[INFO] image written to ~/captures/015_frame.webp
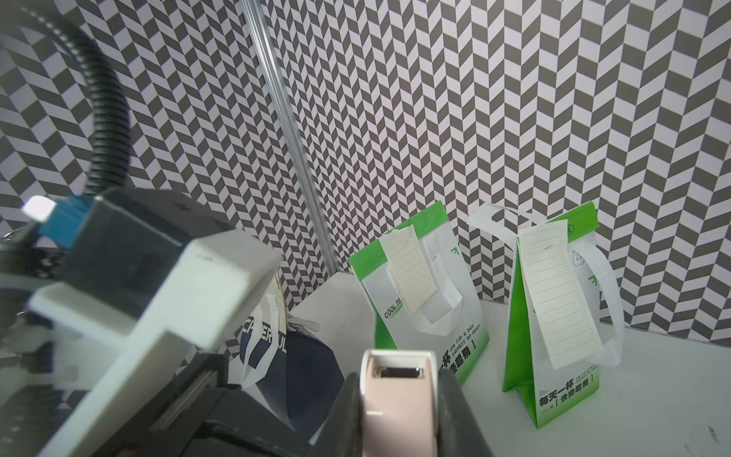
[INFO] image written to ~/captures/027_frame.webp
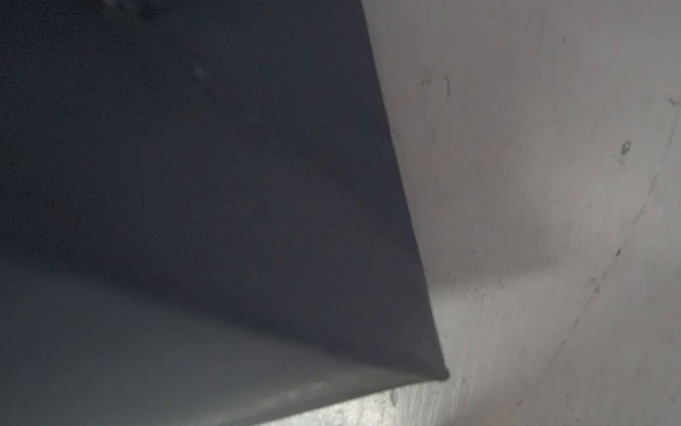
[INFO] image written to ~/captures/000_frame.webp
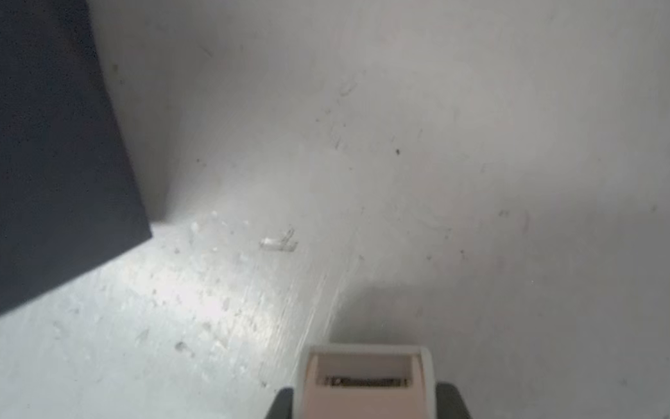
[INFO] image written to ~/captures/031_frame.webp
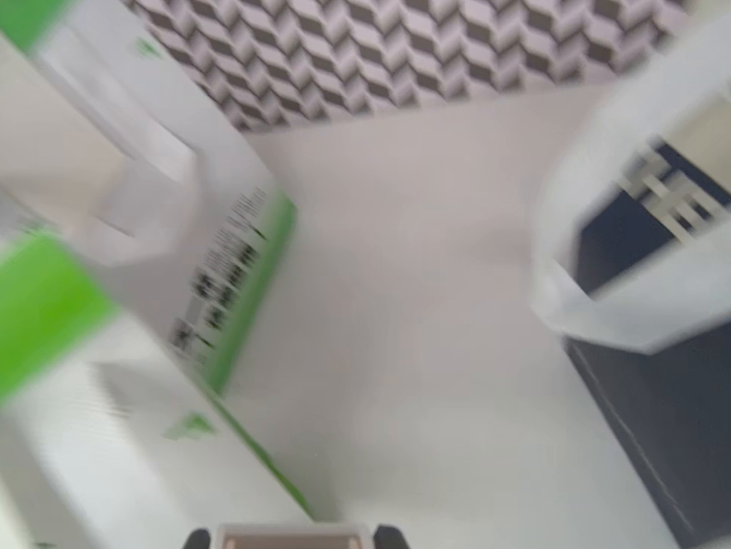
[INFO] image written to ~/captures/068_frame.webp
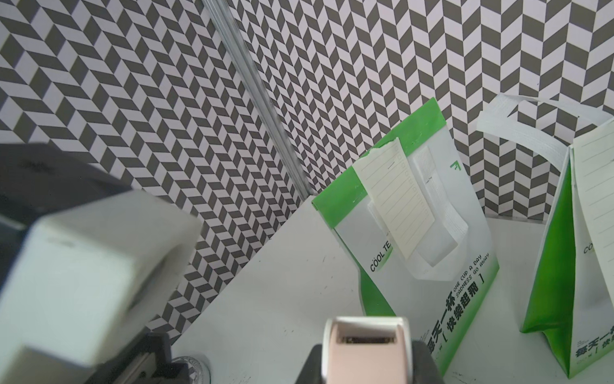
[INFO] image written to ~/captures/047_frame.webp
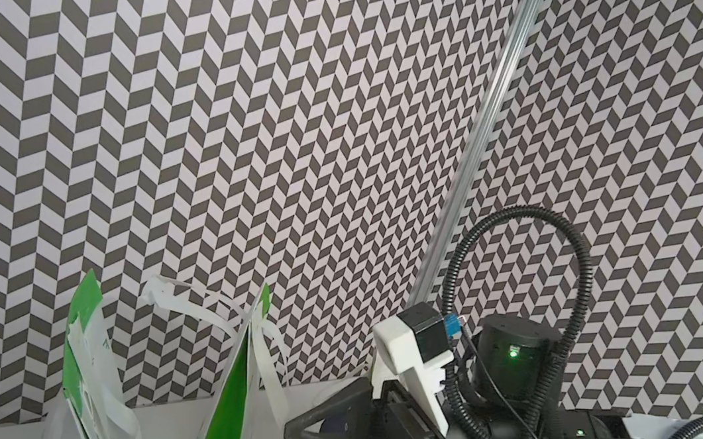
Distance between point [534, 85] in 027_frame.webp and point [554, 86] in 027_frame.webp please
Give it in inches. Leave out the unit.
0.2
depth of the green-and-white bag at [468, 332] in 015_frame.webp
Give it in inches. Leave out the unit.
17.6
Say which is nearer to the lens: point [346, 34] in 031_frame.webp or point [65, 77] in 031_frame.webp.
point [65, 77] in 031_frame.webp
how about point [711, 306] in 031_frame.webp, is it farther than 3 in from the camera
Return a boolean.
true
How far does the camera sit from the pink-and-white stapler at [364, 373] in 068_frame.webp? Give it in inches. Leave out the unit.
2.8
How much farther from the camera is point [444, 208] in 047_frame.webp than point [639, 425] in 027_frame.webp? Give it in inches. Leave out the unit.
35.4
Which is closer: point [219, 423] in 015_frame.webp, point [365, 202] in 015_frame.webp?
point [219, 423] in 015_frame.webp
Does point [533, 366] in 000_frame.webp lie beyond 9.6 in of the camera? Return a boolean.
false
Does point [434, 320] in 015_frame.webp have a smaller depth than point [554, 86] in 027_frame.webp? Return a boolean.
false
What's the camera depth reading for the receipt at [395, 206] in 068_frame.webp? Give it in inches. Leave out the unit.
10.7
